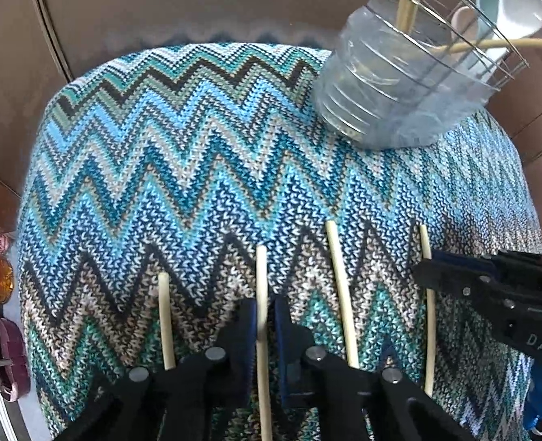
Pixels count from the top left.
[request] Point (67, 213) is it farther from camera than point (431, 164)? Yes or no?
[reply] no
[request] Tell me the distance between the camera and point (160, 287).
[reply] approximately 11.0 centimeters
[request] Estimate the real-world distance between point (431, 164) and point (133, 70).
[reply] approximately 27.0 centimeters
[request] Of point (158, 76) and point (137, 303), which sits deeper in the scene?
[reply] point (158, 76)
[request] Give me the range from the camera to point (411, 272).
[reply] approximately 14.1 centimeters
[request] How far back from the lens is point (133, 70)?
[reply] approximately 16.3 centimeters
